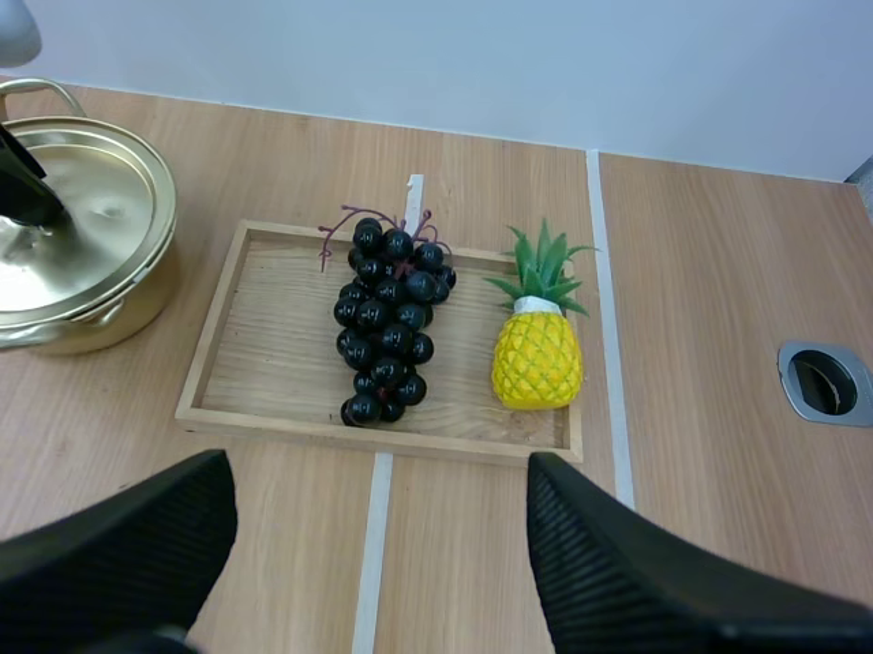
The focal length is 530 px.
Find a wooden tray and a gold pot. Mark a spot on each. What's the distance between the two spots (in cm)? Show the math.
Wooden tray: at (268, 375), depth: about 36.2 cm
Gold pot: at (86, 278), depth: about 31.3 cm
Gap in the image plane: about 11.2 cm
Depth gap = 36.2 - 31.3 = 4.9 cm
Total distance = sqrt(gap in the image plane^2 + depth gap^2) = sqrt(11.2^2 + 4.9^2) = 12.2 cm
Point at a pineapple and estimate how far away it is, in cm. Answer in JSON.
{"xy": [538, 354], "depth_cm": 32.7}
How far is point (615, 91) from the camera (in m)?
0.45
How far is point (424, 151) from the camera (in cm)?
48.5
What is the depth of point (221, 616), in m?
0.30
